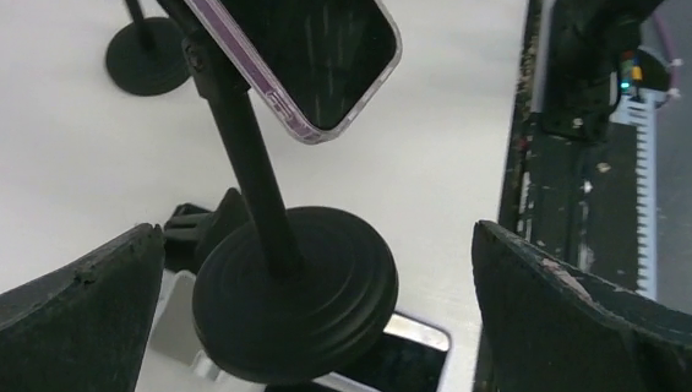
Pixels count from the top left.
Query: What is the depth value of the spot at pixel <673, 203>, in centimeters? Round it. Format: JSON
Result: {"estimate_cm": 54}
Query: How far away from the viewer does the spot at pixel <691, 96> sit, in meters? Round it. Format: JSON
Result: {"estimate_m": 0.59}
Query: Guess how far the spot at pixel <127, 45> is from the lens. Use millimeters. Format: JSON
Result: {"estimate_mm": 611}
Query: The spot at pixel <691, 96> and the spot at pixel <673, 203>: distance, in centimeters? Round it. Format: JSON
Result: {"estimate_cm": 14}
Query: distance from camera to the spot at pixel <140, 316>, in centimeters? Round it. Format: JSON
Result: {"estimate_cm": 13}
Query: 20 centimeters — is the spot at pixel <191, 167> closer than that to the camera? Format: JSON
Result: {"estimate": false}
